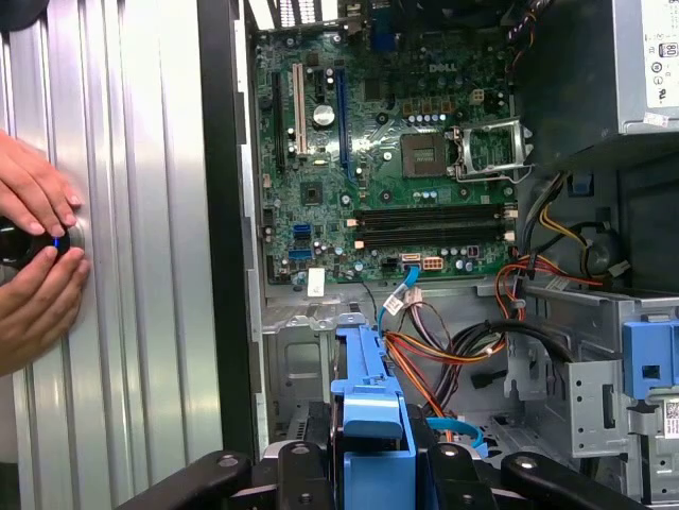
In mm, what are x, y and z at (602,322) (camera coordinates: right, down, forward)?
(177, 41, 279)

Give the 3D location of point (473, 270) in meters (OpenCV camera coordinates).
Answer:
(0.130, 0.009, 0.407)

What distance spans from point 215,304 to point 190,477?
16.1cm

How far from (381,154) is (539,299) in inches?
7.71

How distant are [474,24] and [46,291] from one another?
449 mm

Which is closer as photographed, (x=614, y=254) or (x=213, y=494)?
(x=213, y=494)

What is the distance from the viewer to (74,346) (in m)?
0.426

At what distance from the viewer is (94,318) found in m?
0.427

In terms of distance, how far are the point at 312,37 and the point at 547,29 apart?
209 millimetres

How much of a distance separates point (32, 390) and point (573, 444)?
49.4cm

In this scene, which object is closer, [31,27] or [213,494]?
[213,494]

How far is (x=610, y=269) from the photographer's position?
402 millimetres

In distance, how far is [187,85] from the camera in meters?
0.423

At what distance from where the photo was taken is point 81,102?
0.421 meters

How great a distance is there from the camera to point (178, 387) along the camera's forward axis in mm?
428

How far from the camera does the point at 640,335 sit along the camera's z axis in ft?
0.828

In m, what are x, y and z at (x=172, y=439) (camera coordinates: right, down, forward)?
(-0.172, 0.184, 0.429)

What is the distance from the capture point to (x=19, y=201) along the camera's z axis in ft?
1.215

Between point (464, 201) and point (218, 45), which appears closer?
point (218, 45)

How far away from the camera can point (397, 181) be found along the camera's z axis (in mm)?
406

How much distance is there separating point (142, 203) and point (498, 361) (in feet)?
1.294

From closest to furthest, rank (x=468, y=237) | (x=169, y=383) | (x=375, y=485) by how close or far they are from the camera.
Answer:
1. (x=375, y=485)
2. (x=468, y=237)
3. (x=169, y=383)

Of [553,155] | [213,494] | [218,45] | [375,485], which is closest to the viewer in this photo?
[213,494]
